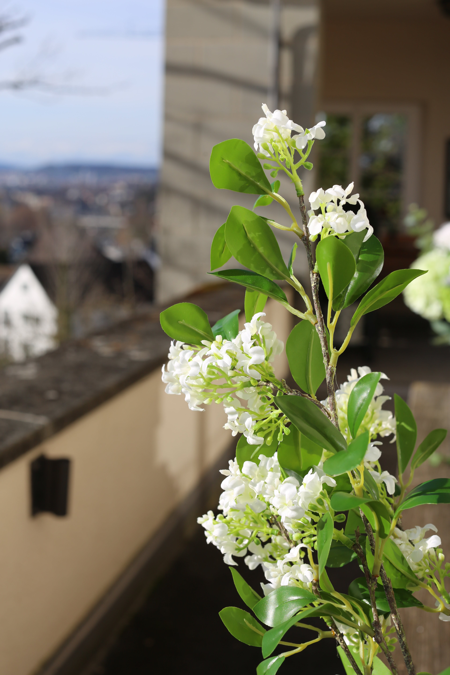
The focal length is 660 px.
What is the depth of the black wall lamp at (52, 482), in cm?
135.1
